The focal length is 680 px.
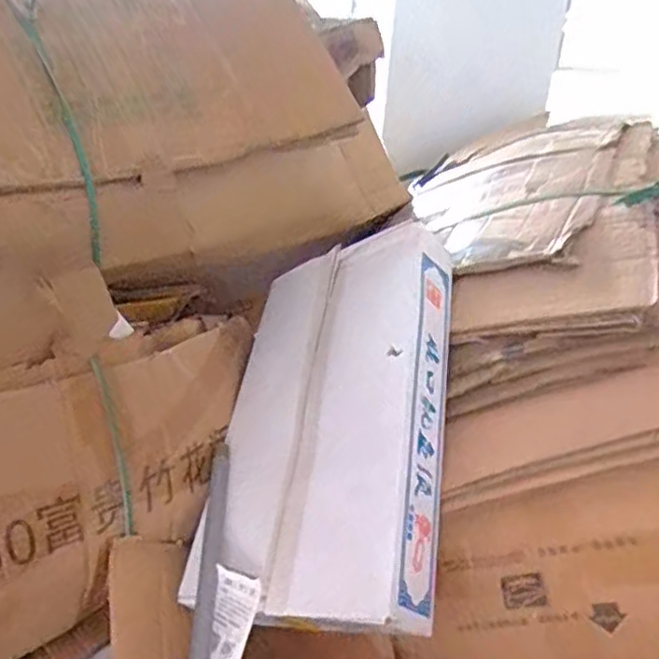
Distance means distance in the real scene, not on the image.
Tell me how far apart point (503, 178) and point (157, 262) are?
593 mm

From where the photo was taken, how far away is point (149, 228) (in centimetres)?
81.0

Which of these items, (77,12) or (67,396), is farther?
(77,12)

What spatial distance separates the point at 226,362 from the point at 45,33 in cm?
43.7

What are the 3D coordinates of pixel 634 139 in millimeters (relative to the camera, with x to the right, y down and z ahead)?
(487, -303, 1089)

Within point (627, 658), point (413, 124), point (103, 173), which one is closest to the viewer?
point (627, 658)

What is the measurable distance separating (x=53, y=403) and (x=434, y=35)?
1.462 m

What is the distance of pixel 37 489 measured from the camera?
0.667 meters

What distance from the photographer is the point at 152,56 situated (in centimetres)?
84.2

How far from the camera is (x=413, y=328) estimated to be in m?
0.759

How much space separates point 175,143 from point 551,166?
1.955ft

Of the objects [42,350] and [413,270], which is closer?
[42,350]

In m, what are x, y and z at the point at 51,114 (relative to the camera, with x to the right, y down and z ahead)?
(-0.313, -0.243, 0.770)

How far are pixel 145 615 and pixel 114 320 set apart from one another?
0.343m

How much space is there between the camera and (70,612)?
73.0cm

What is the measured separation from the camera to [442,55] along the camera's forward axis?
5.852 ft

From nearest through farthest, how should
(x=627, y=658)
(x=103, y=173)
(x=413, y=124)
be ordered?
(x=627, y=658), (x=103, y=173), (x=413, y=124)

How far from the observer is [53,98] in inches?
30.21

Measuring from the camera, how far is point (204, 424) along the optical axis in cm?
81.7

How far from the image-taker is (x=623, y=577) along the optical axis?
0.646m

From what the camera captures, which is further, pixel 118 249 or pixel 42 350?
pixel 118 249

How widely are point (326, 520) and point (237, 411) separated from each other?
9.18 inches

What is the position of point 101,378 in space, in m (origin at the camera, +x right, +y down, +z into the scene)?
(-0.231, 0.050, 0.689)
